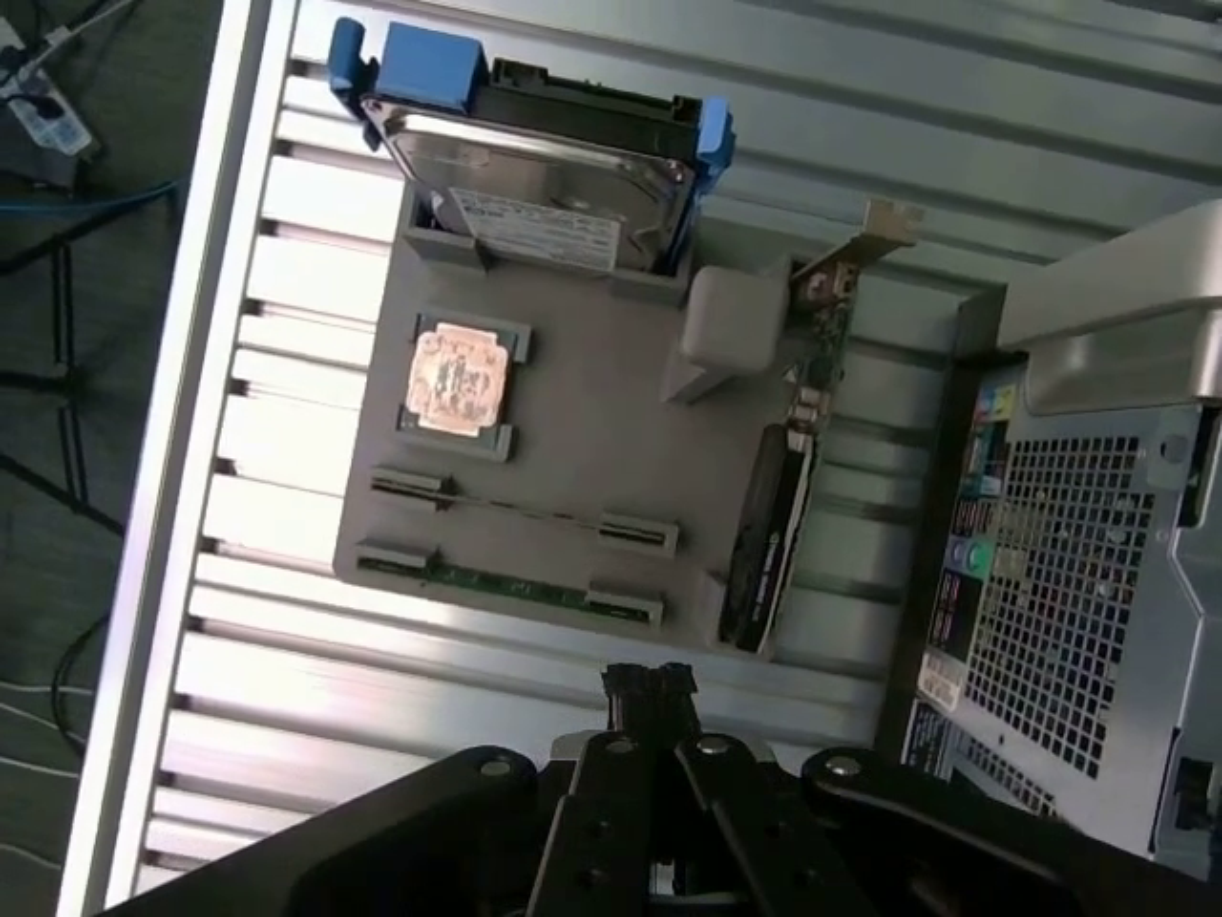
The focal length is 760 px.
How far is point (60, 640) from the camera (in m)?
1.227
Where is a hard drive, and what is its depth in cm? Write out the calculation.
Position in the image: (562, 172)
Edges: (356, 115), (699, 200)
Size in the image = sqrt((699 - 356)^2 + (200 - 115)^2) = 353 px
True size: about 11.0 cm
Depth = focal length * true size / size in the image = 760 * 11.0 / 353 = 23.7 cm
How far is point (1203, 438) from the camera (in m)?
0.223
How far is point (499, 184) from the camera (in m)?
0.251
